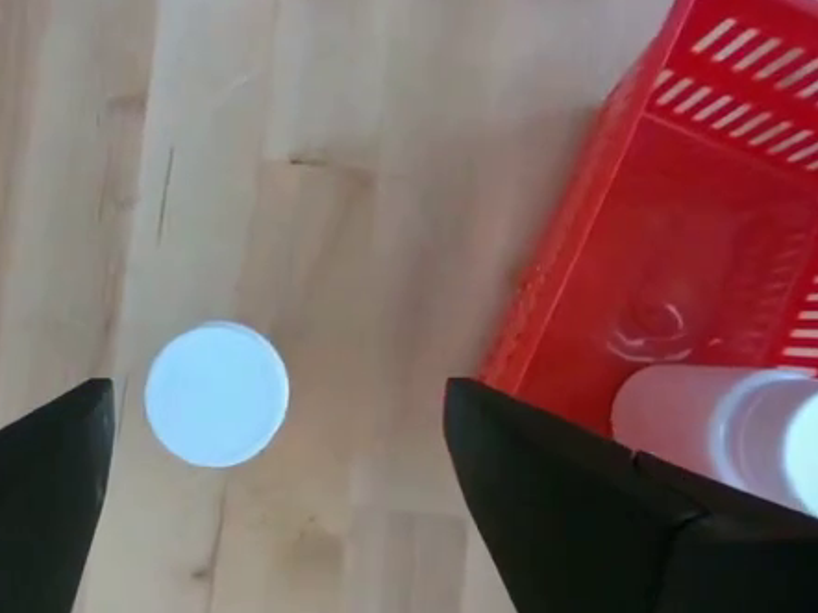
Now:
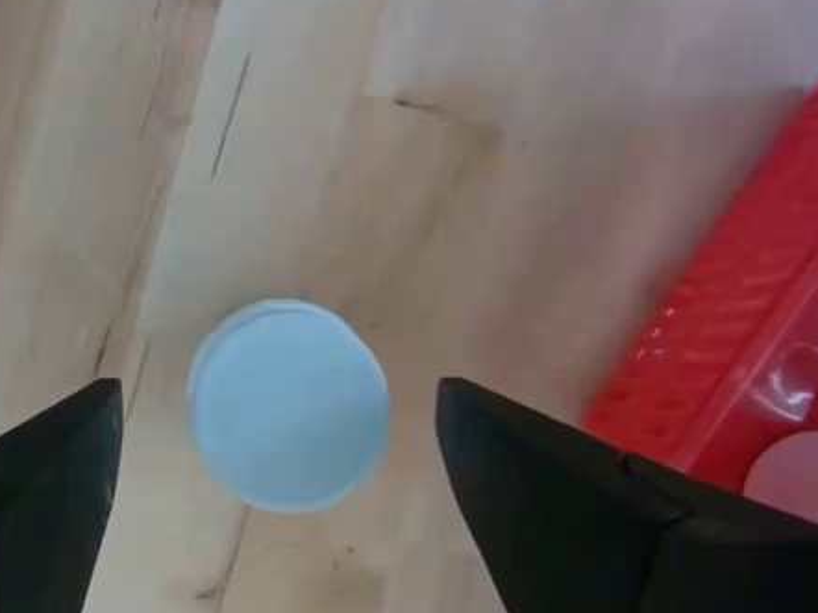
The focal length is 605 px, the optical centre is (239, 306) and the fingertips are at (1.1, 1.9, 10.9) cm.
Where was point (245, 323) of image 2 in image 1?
[180, 340]
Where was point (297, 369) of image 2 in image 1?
[219, 367]
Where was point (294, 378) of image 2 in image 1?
[218, 373]
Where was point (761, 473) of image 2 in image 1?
[619, 405]
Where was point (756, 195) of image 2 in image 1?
[575, 188]
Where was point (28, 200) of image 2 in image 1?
[19, 281]
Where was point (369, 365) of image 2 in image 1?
[274, 365]
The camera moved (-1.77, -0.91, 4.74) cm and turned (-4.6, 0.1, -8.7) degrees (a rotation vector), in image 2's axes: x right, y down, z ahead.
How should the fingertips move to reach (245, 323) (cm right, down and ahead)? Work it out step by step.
Same point in image 1: (180, 340)
Lens distortion: small
With the camera's turn undone = (180, 340) rotated by (4.6, -0.1, 8.7) degrees = (178, 282)
Disparity in x = 178 - 245 = -67 px
Pixels from centre = 178 - 239 = -61 px
Depth = (focal length · move right - pixels from centre · move ahead) / disparity = (605 · (-1.77) - (-61) · 4.74) / (-67) = (-1070.85 - (-289.14)) / (-67) = -781.71 / (-67) = 11.7 cm
Right of the camera = (x - centre x) · depth / focal length = (245 - 239) · 11.7 / 605 = 0.1 cm
Down from the camera = (y - centre y) · depth / focal length = (323 - 306) · 11.7 / 605 = 0.3 cm
Offset = (right, down, depth) - fingertips = (0.1, 0.3, 11.7) - (1.1, 1.9, 10.9) = (-1.0, -1.6, 0.8) cm
If I closed now, would that point be between the fingertips? maybe
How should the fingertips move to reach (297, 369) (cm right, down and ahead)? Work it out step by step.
Same point in image 1: (219, 367)
Lens distortion: small
With the camera's turn undone = (219, 367) rotated by (4.6, -0.1, 8.7) degrees = (213, 315)
Disparity in x = 213 - 297 = -84 px
Pixels from centre = 213 - 239 = -26 px
Depth = (focal length · move right - pixels from centre · move ahead) / disparity = (605 · (-1.77) - (-26) · 4.74) / (-84) = (-1070.85 - (-123.24)) / (-84) = -947.61 / (-84) = 11.3 cm
Right of the camera = (x - centre x) · depth / focal length = (297 - 239) · 11.3 / 605 = 1.1 cm
Down from the camera = (y - centre y) · depth / focal length = (369 - 306) · 11.3 / 605 = 1.2 cm
Offset = (right, down, depth) - fingertips = (1.1, 1.2, 11.3) - (1.1, 1.9, 10.9) = (0.0, -0.7, 0.4) cm
If I closed now, would that point be between the fingertips? maybe
